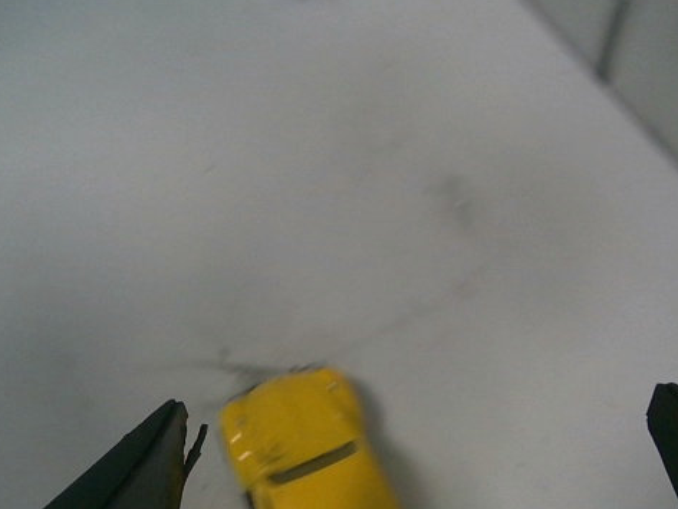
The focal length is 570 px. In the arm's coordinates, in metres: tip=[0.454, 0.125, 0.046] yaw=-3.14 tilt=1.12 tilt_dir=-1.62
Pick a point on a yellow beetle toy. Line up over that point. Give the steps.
Yellow beetle toy: pixel (319, 499)
Spot straight below the gripper: (344, 505)
Gap right in the image: about -0.007 m
Gap up in the image: about 0.002 m
Image right, in the arm's axes = (cos(yaw), sin(yaw)) = (cos(-3.14), sin(-3.14)) = (-1.000, -0.002)
Image up, in the arm's axes = (-sin(yaw), cos(yaw)) = (0.002, -1.000)
Move = gap right * image right + gap up * image up = -0.007 * (-1.000, -0.002) + 0.002 * (0.002, -1.000) = (0.007, -0.002) m
Target = tip + move = (0.454, 0.125) + (0.007, -0.002) = (0.461, 0.123) m
Length of the move = sqrt(0.007^2 + (-0.002)^2) = 0.007 m
Lined up before moving (within 0.02 m)? 0.007 < 0.02, so yes
